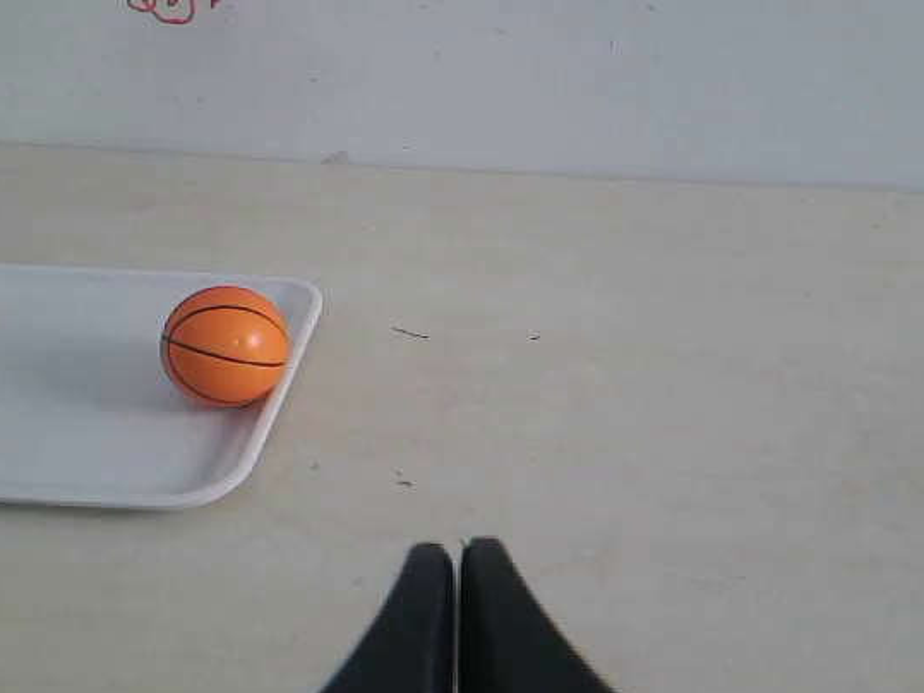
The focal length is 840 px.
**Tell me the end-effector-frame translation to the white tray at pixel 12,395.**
22.4 centimetres to the left, 8.9 centimetres down, 31.0 centimetres forward

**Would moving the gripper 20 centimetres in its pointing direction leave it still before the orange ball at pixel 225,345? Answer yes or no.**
yes

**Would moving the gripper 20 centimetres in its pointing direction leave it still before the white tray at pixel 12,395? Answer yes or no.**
yes

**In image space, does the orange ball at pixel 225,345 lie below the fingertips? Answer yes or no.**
no

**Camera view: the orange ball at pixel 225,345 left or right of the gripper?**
left

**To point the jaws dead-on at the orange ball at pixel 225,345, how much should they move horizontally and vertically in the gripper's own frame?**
10.3 centimetres to the left, 5.1 centimetres down

